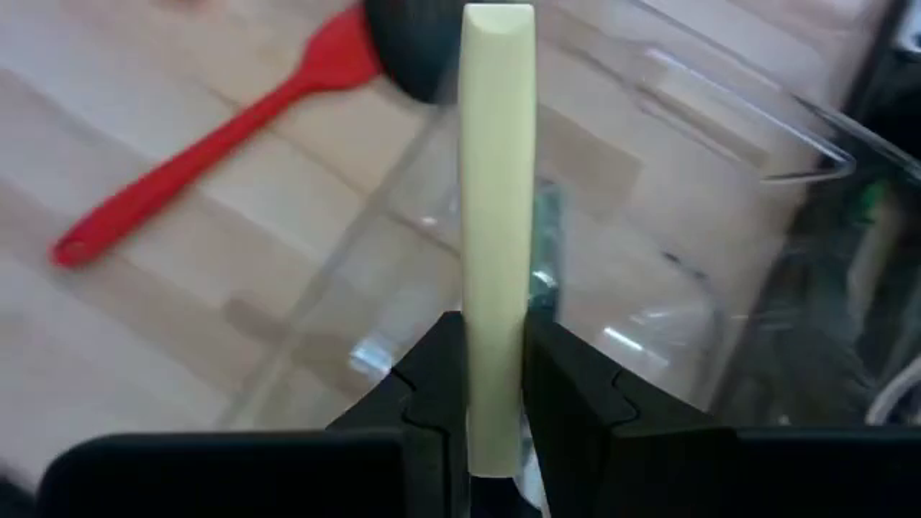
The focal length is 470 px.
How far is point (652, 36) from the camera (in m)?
0.273
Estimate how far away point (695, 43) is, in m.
0.274
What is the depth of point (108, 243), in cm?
22.5
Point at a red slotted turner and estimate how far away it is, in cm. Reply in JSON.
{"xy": [340, 66], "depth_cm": 25.2}
